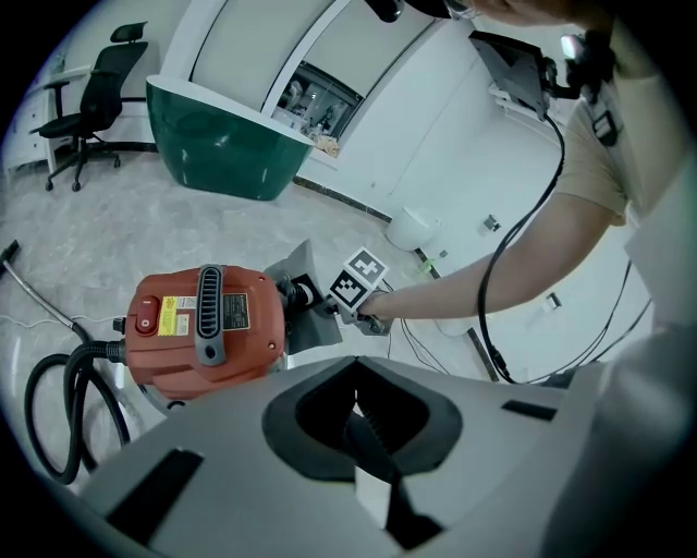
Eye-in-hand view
Which has the lower depth value, pixel (x=392, y=346) or pixel (x=401, y=134)? Pixel (x=392, y=346)
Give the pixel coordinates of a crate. Not in view
